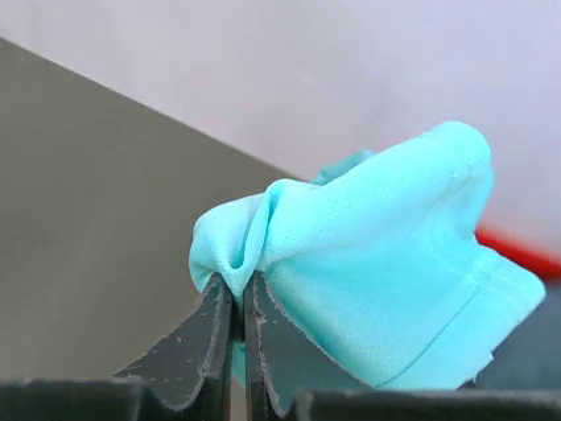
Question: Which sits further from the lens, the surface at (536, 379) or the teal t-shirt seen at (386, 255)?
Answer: The surface at (536, 379)

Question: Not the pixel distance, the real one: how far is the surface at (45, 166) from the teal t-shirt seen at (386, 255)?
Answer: 55.9 cm

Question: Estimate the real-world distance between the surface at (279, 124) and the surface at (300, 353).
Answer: 53.6 cm

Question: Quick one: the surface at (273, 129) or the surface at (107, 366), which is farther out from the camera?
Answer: The surface at (273, 129)

